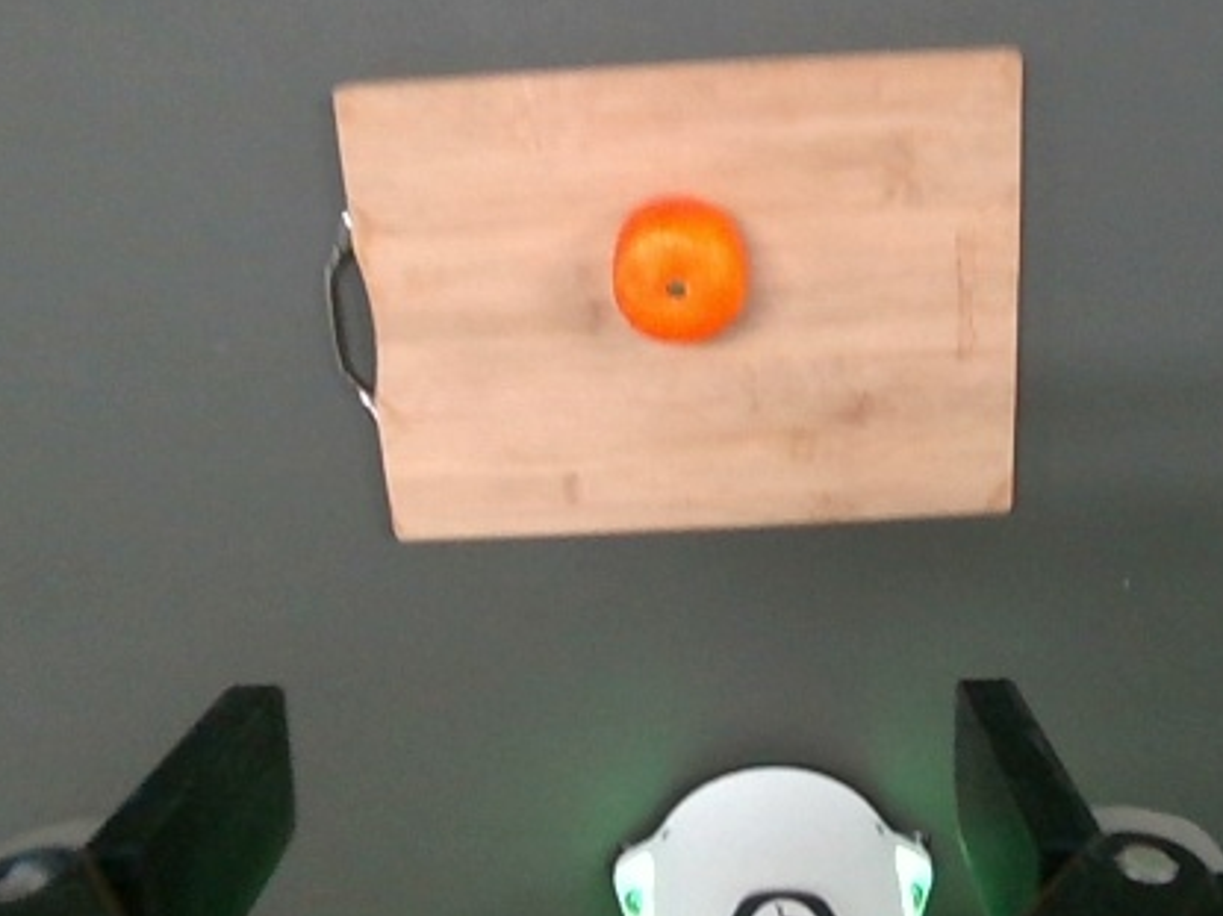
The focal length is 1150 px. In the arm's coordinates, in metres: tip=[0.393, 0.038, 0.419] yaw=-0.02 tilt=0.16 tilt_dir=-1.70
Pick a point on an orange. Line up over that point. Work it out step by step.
Orange: pixel (682, 269)
Where the gripper would land: (688, 267)
Gap right in the image ~ -0.003 m
Gap up in the image ~ 0.000 m
Image right, in the arm's axes = (cos(yaw), sin(yaw)) = (cos(-0.02), sin(-0.02)) = (1.000, -0.020)
Image up, in the arm's axes = (-sin(yaw), cos(yaw)) = (0.020, 1.000)
Move = gap right * image right + gap up * image up = -0.003 * (1.000, -0.020) + 0.000 * (0.020, 1.000) = (-0.003, 0.000) m
Goal = tip + move = (0.393, 0.038) + (-0.003, 0.000) = (0.390, 0.038) m
Length of the move = sqrt((-0.003)**2 + 0.000**2) = 0.003 m
Lined up before the move (within 0.02 m)? 0.003 < 0.02, so yes
